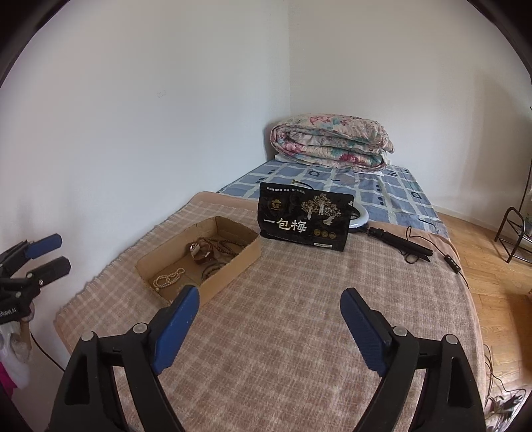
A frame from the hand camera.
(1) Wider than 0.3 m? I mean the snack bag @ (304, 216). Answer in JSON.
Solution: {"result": false}
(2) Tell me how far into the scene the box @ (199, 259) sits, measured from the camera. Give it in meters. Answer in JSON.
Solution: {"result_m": 0.459}
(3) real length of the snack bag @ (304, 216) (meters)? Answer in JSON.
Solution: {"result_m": 0.234}
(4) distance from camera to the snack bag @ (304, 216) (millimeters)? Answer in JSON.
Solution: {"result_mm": 497}
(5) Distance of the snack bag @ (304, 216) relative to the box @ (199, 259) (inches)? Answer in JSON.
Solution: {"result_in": 10.7}
